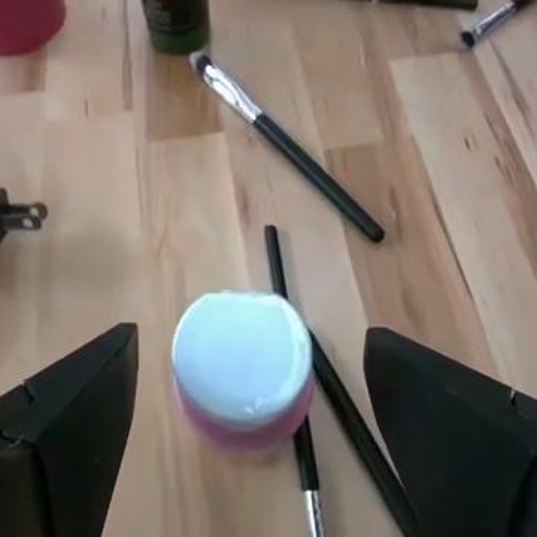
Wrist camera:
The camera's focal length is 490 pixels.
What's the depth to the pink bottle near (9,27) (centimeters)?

25.2cm

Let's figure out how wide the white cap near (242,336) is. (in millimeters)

27mm

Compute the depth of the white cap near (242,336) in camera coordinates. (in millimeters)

96mm

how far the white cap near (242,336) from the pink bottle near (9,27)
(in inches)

9.4in

